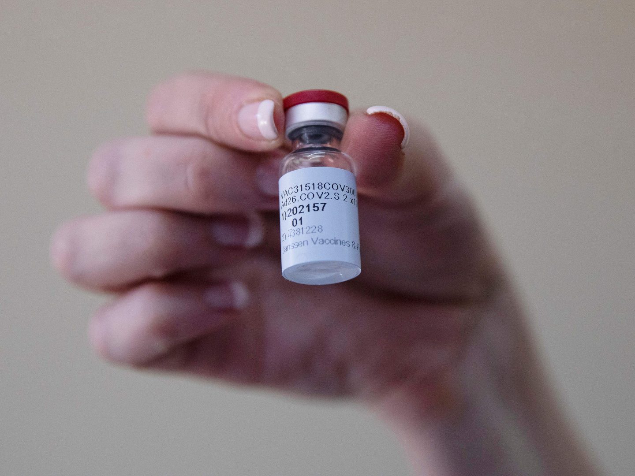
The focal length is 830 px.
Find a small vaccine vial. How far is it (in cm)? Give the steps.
Pixel: (318, 192)
Edges: (314, 89), (322, 284)
Span in the image = sqrt((322 - 314)^2 + (284 - 89)^2) = 195 px
Real span: about 3.7 cm
Depth = focal length * real span / span in the image = 830 * 3.7 / 195 = 15.7 cm
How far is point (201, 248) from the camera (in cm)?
21.2
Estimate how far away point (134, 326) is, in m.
0.213
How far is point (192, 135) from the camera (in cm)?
20.1
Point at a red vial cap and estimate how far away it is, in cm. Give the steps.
Pixel: (315, 98)
Edges: (284, 98), (348, 99)
Span in the image = sqrt((348 - 284)^2 + (99 - 98)^2) = 64 px
Real span: about 1.3 cm
Depth = focal length * real span / span in the image = 830 * 1.3 / 64 = 16.9 cm
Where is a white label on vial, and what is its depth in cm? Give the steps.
Pixel: (319, 216)
Edges: (317, 167), (320, 261)
Span in the image = sqrt((320 - 317)^2 + (261 - 167)^2) = 94 px
Real span: about 1.8 cm
Depth = focal length * real span / span in the image = 830 * 1.8 / 94 = 15.9 cm
